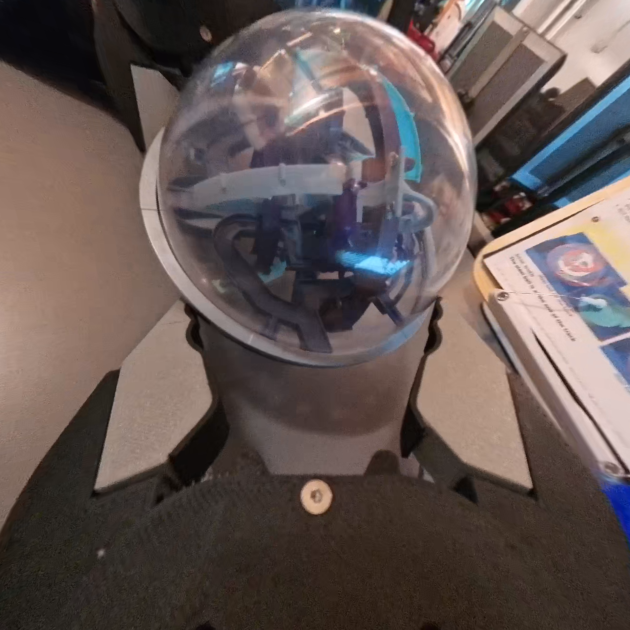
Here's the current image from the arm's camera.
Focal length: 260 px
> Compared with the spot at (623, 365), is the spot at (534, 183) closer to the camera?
No.
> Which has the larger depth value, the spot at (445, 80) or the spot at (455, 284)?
The spot at (455, 284).
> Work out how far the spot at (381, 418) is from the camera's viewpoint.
210 millimetres.
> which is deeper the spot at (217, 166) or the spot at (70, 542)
The spot at (217, 166).
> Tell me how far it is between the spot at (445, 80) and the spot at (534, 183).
698 millimetres.
